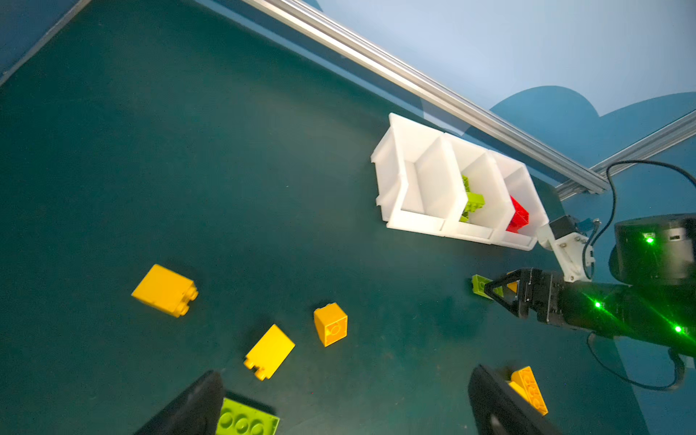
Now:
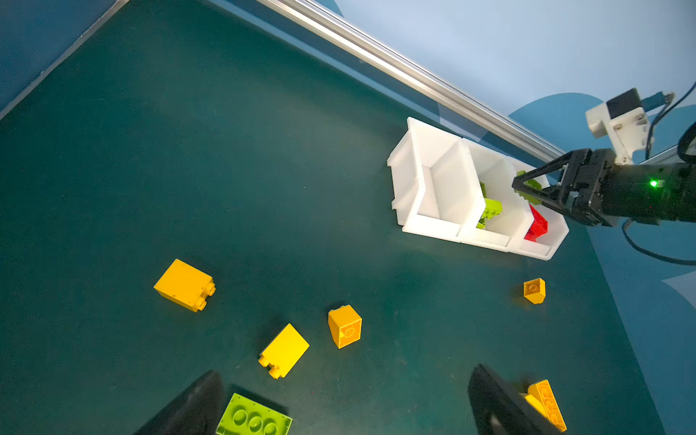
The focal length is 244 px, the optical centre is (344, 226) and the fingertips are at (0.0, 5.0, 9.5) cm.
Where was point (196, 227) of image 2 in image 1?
[175, 231]
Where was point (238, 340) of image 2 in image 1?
[222, 344]
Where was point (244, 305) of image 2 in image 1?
[228, 307]
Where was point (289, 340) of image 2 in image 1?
[274, 341]
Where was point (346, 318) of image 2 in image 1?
[332, 316]
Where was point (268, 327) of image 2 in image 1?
[253, 329]
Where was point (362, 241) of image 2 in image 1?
[347, 238]
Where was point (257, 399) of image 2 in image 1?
[244, 401]
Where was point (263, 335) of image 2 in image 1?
[248, 337]
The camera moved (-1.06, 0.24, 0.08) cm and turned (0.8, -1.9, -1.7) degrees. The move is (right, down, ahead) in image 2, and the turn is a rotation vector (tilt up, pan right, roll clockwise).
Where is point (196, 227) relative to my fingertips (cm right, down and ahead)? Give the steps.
In image 1: (175, 231)
Lens distortion: small
Without the rotation = (175, 231) rotated by (-0.8, 1.9, 1.7) degrees = (187, 229)
Parallax in x = 187 - 196 = -9 px, too small to triangulate
Depth by eye ≈ 28.1 cm
Right of the camera ≈ -17.2 cm
Down from the camera ≈ 0.1 cm
Offset = (right, down, depth) - fingertips = (-17.2, 0.1, 28.1) - (0.0, 5.0, 9.5) = (-17.2, -4.9, 18.6) cm
Between the fingers? no
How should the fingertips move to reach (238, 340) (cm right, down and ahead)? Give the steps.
In image 1: (222, 344)
Lens distortion: small
Without the rotation = (222, 344) rotated by (-0.8, 1.9, 1.7) degrees = (228, 343)
Parallax in x = 228 - 238 = -10 px
Pixels from centre = 228 - 344 = -116 px
Depth = (focal length × move right - pixels from centre × move ahead) / parallax = (244 × (-1.06) - (-116) × 0.08) / (-10) = (-258.64 - (-9.28)) / (-10) = -249.36 / (-10) = 24.9 cm
Right of the camera ≈ -10.9 cm
Down from the camera ≈ 11.0 cm
Offset = (right, down, depth) - fingertips = (-10.9, 11.0, 24.9) - (0.0, 5.0, 9.5) = (-10.9, 6.0, 15.4) cm
Between the fingers? no
